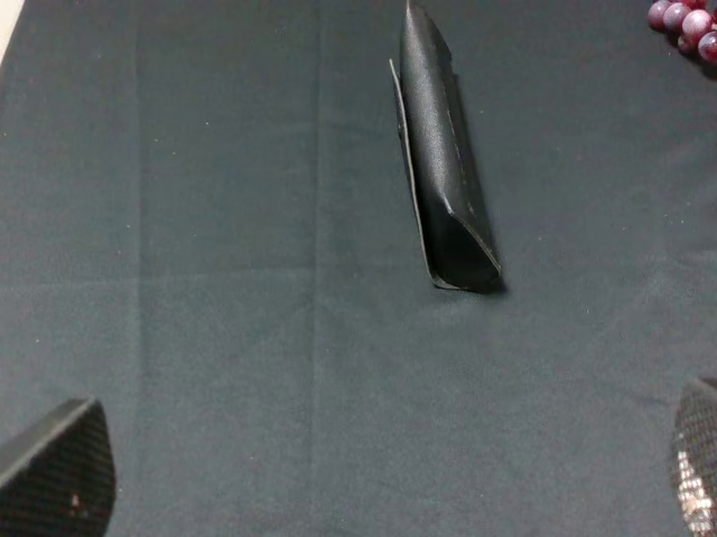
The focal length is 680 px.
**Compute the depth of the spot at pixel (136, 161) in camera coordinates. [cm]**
Approximately 44.7 cm.

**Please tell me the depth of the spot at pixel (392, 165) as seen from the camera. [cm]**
44.8 cm, roughly.

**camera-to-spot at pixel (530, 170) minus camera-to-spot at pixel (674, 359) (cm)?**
7.0 cm farther.

